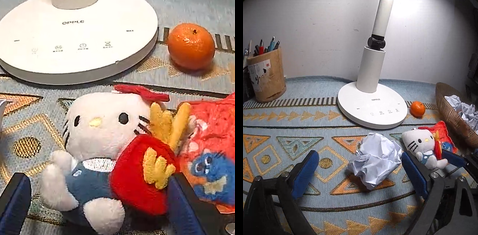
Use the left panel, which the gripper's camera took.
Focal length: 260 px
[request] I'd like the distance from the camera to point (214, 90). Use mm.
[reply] Somewhere near 194 millimetres.
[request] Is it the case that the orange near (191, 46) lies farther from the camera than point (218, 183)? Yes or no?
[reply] Yes.
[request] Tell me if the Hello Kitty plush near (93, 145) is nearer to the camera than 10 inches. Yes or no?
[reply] Yes.
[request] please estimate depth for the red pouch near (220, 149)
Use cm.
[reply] Roughly 12.6 centimetres.
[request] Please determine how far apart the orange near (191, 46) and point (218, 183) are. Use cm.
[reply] ~11.1 centimetres
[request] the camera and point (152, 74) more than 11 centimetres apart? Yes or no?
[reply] Yes.
